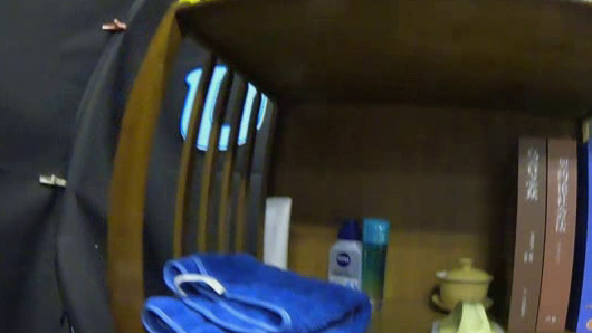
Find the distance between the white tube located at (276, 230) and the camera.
54.2 centimetres

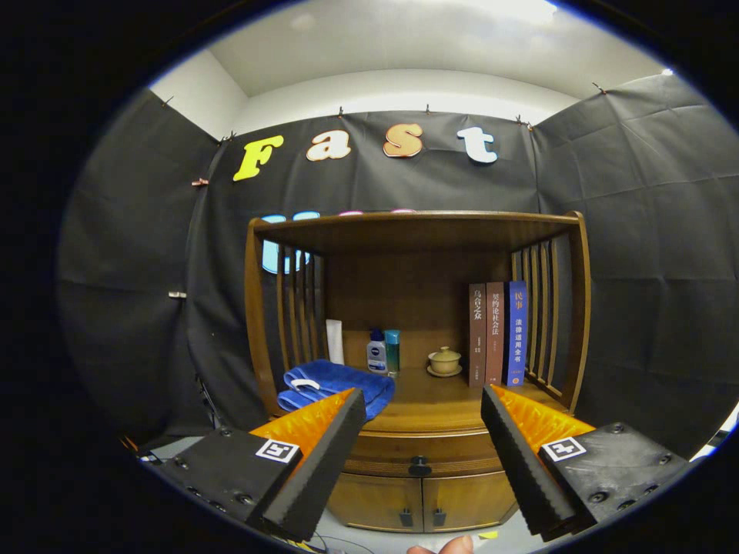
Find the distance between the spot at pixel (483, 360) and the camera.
47.4 centimetres

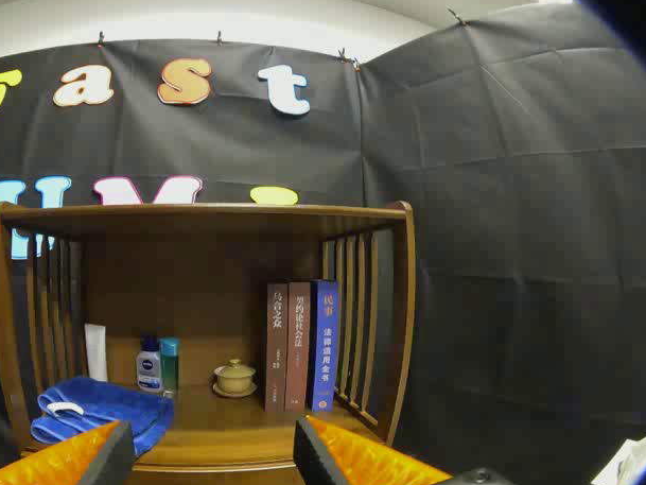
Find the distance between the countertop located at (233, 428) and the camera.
47.2 centimetres

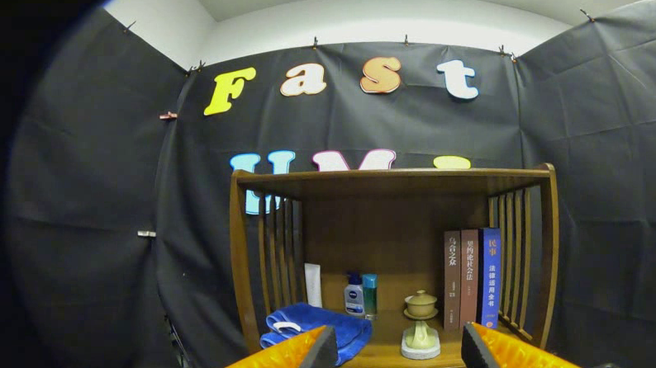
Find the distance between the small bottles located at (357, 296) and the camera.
65.2 centimetres

